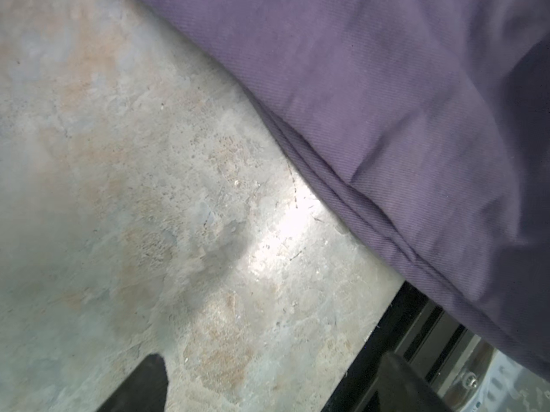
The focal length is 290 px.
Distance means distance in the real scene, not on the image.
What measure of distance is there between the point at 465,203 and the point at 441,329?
0.087 m

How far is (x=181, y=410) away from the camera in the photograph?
16.4 centimetres

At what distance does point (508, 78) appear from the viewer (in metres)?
0.173

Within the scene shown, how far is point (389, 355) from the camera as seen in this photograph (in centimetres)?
9.3

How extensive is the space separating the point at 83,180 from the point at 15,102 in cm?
3.8

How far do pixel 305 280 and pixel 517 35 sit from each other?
0.603ft

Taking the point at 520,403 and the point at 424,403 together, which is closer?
the point at 424,403

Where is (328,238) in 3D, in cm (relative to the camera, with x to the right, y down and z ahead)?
(3.1, 1.8, 17.2)

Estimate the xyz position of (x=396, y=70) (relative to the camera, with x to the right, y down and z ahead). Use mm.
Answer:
(65, -68, 155)

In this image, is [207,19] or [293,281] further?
[293,281]

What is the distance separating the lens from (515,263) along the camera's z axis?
0.604 feet

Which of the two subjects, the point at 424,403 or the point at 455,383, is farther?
the point at 455,383

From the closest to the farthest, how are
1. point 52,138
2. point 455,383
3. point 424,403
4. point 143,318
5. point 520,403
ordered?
point 424,403 → point 52,138 → point 143,318 → point 455,383 → point 520,403

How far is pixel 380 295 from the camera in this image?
0.191 m

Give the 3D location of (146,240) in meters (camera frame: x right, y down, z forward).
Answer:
(-0.063, 0.016, 0.143)

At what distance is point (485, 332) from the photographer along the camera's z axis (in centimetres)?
19.9

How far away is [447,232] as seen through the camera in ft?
0.595

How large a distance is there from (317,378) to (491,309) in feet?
0.387

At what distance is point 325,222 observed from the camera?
17.0 cm

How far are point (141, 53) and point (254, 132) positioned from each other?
0.198ft

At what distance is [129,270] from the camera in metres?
0.143

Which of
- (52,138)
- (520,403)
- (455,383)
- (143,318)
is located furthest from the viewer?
(520,403)

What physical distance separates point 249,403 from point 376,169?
0.486ft
